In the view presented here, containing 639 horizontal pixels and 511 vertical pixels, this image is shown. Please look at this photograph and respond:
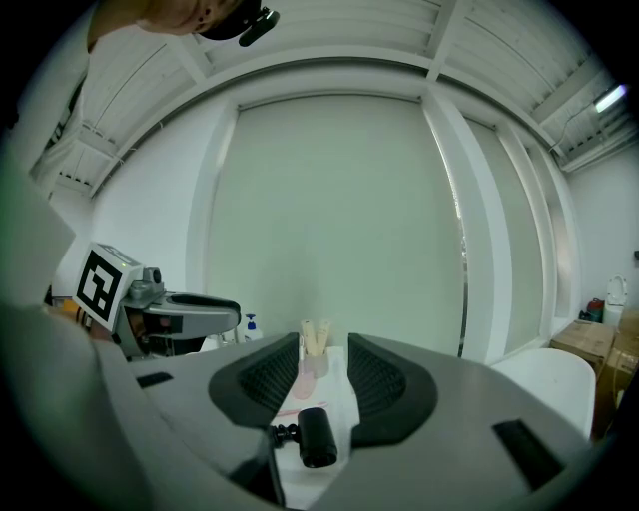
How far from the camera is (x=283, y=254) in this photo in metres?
0.75

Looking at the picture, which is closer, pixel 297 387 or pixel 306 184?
pixel 297 387

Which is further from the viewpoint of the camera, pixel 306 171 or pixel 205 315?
pixel 306 171

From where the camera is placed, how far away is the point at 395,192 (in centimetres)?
74.1

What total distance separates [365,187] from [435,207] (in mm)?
423

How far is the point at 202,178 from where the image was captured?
0.70 meters

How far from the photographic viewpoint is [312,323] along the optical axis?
55.1cm

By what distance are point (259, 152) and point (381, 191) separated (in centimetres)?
81.0

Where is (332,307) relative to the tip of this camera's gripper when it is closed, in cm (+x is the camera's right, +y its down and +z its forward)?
(5.9, 18.9, 59.7)

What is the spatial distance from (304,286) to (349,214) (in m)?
0.43

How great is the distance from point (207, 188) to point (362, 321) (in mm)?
1167

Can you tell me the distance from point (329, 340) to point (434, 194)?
999 mm

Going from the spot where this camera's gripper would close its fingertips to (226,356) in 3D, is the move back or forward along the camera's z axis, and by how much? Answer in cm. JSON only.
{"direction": "back", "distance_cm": 4.8}

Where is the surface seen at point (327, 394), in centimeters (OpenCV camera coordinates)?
(1.7, 41.3, 36.1)

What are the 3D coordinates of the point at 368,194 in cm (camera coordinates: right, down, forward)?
(24.8, -33.8, 74.9)

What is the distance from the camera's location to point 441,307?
0.67 meters

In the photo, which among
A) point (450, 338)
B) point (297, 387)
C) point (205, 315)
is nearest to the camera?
point (205, 315)

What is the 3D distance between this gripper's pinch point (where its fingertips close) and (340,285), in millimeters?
618

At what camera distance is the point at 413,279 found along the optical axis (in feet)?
2.27

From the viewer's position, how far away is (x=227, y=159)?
843 millimetres

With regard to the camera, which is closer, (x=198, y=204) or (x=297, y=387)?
(x=297, y=387)

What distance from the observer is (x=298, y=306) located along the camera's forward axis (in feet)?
2.34

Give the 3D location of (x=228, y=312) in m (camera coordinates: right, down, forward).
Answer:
(-0.107, 0.063, 0.150)

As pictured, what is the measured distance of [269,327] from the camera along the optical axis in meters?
0.71

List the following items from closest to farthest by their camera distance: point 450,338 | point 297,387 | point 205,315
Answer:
point 205,315
point 297,387
point 450,338

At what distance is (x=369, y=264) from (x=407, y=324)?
370mm

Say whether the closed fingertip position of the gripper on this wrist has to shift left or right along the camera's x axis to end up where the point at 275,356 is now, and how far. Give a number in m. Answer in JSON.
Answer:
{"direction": "left", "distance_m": 0.020}
